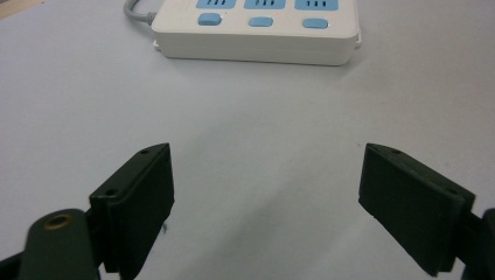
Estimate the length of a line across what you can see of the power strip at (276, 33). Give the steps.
Actual size ≈ 16.5 cm
Opposite edges: (153, 33), (361, 33)
Size in pixels = 361 − 153 = 208 px
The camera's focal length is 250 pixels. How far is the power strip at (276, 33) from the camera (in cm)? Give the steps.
Distance = focal length × actual size ÷ size in pixels = 250 × 16.5 ÷ 208 = 19.8 cm
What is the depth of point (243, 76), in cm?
21.4
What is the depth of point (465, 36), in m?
0.223
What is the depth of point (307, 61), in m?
0.208
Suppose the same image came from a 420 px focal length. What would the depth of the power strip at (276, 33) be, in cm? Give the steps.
Distance = focal length × actual size ÷ size in pixels = 420 × 16.5 ÷ 208 = 33.3 cm
